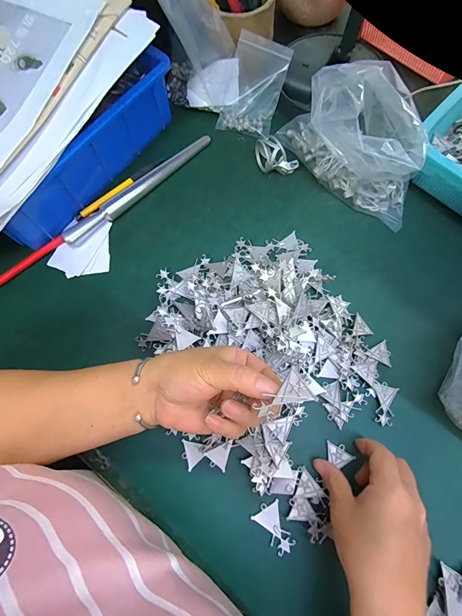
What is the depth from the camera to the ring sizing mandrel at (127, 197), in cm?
40.4
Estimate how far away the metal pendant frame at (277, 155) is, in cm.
40.6
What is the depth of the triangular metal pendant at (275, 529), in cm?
29.4
